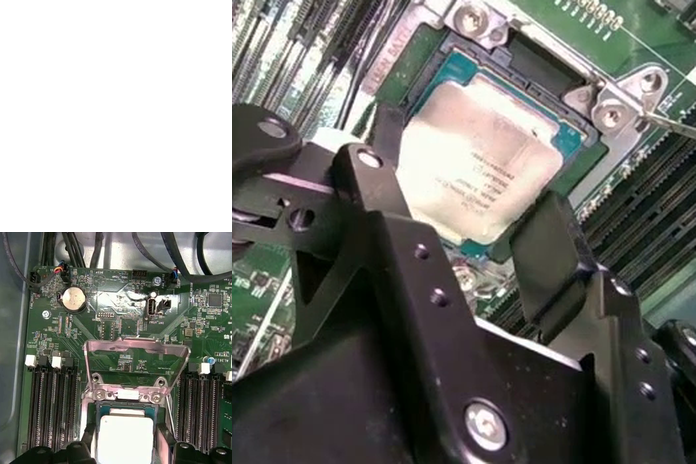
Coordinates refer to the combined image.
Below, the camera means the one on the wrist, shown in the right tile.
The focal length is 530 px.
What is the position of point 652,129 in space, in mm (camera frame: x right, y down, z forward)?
(54, -30, 154)

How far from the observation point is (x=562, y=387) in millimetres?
90

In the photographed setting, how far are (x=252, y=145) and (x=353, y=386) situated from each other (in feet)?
0.17

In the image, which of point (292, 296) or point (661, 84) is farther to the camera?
point (292, 296)

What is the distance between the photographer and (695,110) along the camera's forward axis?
0.498 feet

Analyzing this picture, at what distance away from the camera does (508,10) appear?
13.1 cm

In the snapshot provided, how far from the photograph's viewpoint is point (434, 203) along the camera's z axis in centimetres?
15.7

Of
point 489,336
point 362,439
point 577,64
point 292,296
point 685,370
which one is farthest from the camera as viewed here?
point 292,296

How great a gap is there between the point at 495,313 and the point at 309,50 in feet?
0.36

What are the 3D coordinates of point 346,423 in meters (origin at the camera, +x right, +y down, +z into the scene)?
(-0.014, 0.023, 0.064)

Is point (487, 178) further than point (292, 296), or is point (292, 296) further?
point (292, 296)

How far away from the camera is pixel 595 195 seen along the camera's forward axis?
165 mm

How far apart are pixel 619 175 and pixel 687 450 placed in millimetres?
81

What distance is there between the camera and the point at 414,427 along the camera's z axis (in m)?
0.07

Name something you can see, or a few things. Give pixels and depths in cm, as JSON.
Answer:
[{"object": "cpu", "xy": [486, 159], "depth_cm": 14.8}]

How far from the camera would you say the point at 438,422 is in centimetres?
6.4

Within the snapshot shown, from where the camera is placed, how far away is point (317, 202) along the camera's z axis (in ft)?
0.34
